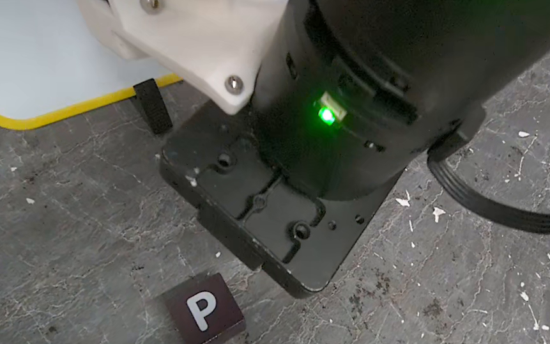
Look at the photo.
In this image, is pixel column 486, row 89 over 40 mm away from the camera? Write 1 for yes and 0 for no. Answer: 1
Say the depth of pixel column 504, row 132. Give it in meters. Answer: It's about 0.317 m away.
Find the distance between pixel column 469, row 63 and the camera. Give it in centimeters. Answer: Roughly 8.1 cm from the viewpoint.
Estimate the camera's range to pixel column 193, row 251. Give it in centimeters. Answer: It's 25.1 cm away.
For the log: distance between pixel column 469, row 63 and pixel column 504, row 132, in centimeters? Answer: Around 27.6 cm, point to point.
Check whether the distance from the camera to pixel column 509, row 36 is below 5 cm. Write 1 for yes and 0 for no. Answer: 0
